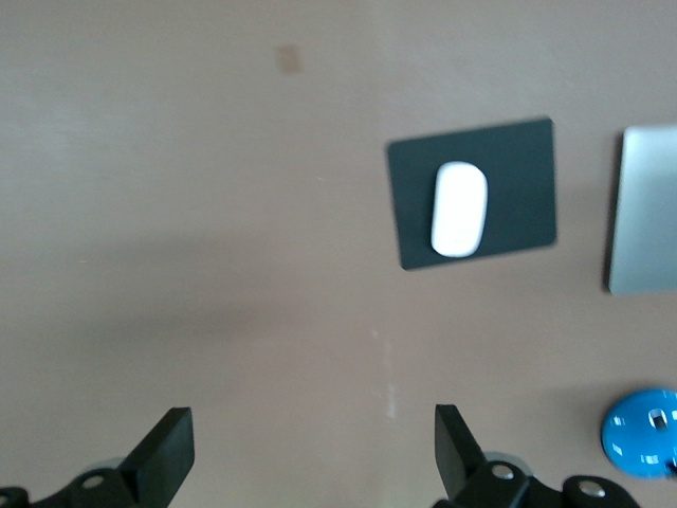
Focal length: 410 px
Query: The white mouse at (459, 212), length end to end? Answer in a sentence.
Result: The estimated length of the white mouse at (459, 212) is 11.4 centimetres.
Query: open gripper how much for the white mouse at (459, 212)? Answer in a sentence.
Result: The real-world width of the white mouse at (459, 212) is close to 6.3 centimetres.
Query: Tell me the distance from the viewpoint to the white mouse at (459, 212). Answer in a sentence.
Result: The depth of the white mouse at (459, 212) is 49.3 centimetres.
